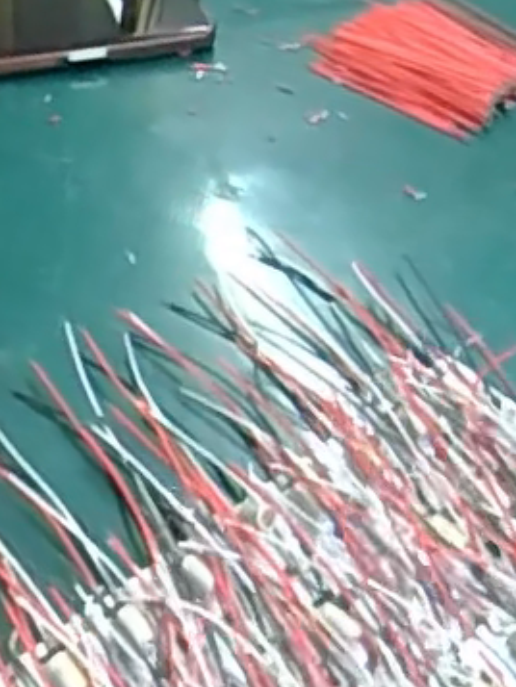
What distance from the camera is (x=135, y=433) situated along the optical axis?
13.83 inches

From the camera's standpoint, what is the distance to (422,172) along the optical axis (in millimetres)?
460

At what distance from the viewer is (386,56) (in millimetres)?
502

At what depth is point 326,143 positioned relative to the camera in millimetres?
474

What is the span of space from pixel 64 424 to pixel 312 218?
13.5cm

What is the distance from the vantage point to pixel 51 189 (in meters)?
0.443

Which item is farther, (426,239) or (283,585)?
(426,239)

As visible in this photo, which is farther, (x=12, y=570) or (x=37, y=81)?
(x=37, y=81)

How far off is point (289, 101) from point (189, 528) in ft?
0.758

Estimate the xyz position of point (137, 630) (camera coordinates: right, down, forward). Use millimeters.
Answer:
(-33, 78, 315)

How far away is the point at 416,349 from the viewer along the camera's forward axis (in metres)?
0.388

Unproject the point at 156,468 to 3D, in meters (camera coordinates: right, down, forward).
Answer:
(-0.031, 0.038, 0.346)

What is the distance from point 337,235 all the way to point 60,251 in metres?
0.107

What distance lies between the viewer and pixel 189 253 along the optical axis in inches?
16.49

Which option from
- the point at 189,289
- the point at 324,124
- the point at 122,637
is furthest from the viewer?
the point at 324,124

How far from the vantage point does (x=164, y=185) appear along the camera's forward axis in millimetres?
446

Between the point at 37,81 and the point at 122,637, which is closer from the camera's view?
the point at 122,637

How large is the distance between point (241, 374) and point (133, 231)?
3.22 inches

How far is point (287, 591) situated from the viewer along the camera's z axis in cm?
32.5

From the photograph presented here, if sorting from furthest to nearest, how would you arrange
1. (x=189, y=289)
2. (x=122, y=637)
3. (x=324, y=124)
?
(x=324, y=124) → (x=189, y=289) → (x=122, y=637)

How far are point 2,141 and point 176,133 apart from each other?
0.074 meters

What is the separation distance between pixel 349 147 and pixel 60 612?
242 mm

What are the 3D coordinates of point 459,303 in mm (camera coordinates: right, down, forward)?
(74, -15, 406)
